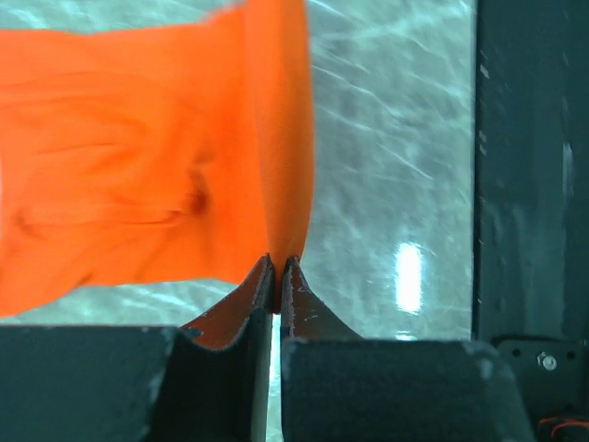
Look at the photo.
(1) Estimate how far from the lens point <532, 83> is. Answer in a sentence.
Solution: Looking through the camera, point <532, 83> is about 28.9 cm away.
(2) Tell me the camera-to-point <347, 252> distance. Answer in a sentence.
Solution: Point <347, 252> appears at a camera distance of 30.4 cm.
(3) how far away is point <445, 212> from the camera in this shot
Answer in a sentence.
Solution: Point <445, 212> appears at a camera distance of 29.8 cm.
